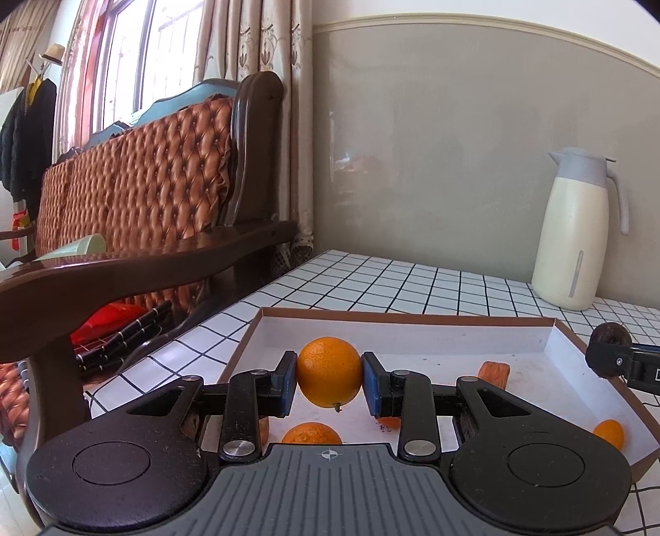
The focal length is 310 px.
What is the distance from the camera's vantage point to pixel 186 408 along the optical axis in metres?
0.074

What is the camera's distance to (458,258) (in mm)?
602

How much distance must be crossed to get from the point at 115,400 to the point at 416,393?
0.854ft

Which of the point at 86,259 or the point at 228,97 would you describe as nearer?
the point at 86,259

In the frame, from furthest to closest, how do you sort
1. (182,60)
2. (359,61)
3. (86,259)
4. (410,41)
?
(182,60), (359,61), (410,41), (86,259)

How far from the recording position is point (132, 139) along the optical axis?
67.6 cm

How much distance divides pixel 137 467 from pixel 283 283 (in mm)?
445

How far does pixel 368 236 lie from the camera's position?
674 mm

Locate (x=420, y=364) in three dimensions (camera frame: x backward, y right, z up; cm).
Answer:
(-28.6, 8.8, -7.8)

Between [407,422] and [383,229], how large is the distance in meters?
0.612

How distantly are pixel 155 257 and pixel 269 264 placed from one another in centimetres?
32.2

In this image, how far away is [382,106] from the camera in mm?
570

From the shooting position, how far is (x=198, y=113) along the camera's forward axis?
21.95 inches

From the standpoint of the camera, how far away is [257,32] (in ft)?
1.773

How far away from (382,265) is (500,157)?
0.331m

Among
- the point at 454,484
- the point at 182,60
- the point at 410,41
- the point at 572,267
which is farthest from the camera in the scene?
the point at 182,60

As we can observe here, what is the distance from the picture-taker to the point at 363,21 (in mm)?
507

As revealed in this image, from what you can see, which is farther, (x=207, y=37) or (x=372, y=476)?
(x=207, y=37)

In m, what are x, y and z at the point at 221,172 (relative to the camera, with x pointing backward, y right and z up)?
(-0.541, -0.208, 0.217)

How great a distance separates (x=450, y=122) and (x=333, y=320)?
0.491 m

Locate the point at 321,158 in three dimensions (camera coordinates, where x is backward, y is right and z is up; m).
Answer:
(-0.661, -0.020, 0.287)

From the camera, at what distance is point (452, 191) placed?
1.868 feet

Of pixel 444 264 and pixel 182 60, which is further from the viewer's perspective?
pixel 182 60
